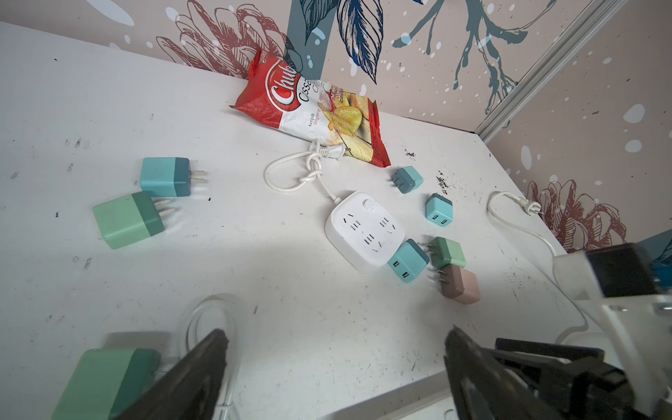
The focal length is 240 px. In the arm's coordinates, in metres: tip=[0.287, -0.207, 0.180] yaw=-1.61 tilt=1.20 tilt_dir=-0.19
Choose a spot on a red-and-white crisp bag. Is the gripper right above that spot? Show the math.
Red-and-white crisp bag: pixel (312, 113)
Spot straight below the gripper: (265, 386)
Offset right in the image ≈ 0.007 m
Offset up in the image ≈ 0.349 m
Image right, in the arm's axes = (cos(yaw), sin(yaw)) = (cos(-1.61), sin(-1.61)) = (-0.039, -0.999)
Image up, in the arm's axes = (-sin(yaw), cos(yaw)) = (0.999, -0.039)
Move = offset right × image right + offset up × image up = 0.007 × (-0.039, -0.999) + 0.349 × (0.999, -0.039) = (0.348, -0.021) m
Target = tip + move = (0.287, -0.207) + (0.348, -0.021) = (0.635, -0.228) m
Distance to move = √(0.348² + (-0.021)²) = 0.349 m
Lined up (within 0.02 m)? 0.349 ≥ 0.02, so no
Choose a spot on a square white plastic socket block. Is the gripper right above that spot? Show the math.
Square white plastic socket block: pixel (365, 229)
Spot straight below the gripper: (265, 386)
Offset right in the image ≈ 0.099 m
Offset up in the image ≈ 0.161 m
Image right, in the arm's axes = (cos(yaw), sin(yaw)) = (cos(-1.61), sin(-1.61)) = (-0.039, -0.999)
Image up, in the arm's axes = (-sin(yaw), cos(yaw)) = (0.999, -0.039)
Move = offset right × image right + offset up × image up = 0.099 × (-0.039, -0.999) + 0.161 × (0.999, -0.039) = (0.157, -0.105) m
Target = tip + move = (0.287, -0.207) + (0.157, -0.105) = (0.444, -0.312) m
Distance to move = √(0.157² + (-0.105)²) = 0.189 m
Lined up (within 0.02 m)? 0.189 ≥ 0.02, so no
